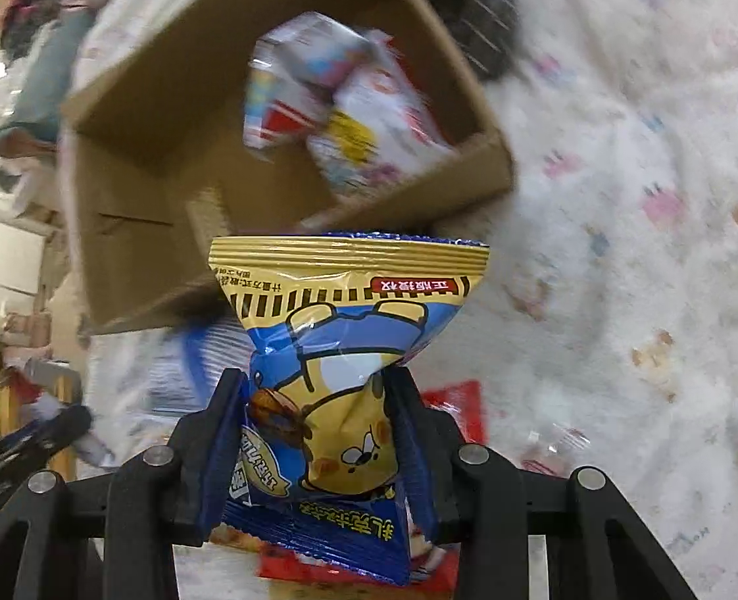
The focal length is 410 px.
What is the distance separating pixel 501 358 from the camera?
0.186 meters

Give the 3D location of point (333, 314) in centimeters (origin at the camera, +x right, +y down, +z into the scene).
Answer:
(-0.9, 0.4, 10.9)

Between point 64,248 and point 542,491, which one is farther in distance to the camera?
point 64,248

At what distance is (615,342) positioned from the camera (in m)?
0.152

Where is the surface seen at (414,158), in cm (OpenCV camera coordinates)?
(2.2, -6.6, 18.2)

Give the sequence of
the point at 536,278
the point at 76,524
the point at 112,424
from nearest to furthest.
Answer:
the point at 76,524
the point at 536,278
the point at 112,424

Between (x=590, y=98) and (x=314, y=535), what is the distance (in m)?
0.257

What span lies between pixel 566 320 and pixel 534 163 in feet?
0.310

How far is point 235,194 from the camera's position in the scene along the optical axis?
30.2cm

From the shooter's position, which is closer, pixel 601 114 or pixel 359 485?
pixel 359 485

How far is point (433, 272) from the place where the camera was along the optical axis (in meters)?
0.115

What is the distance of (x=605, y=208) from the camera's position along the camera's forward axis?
0.544 feet

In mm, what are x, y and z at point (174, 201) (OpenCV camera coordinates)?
(-178, -91, 336)

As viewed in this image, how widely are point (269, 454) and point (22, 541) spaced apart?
72 millimetres

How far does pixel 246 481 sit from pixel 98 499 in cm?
5.2

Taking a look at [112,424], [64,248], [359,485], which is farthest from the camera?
[64,248]

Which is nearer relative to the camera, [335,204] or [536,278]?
[536,278]

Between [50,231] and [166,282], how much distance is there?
2.737 meters

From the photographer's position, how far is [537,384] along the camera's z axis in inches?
6.72

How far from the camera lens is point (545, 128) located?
0.683ft

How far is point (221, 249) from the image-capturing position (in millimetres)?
115

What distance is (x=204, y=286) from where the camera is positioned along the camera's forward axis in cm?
20.6

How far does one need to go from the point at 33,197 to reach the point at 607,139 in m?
1.124
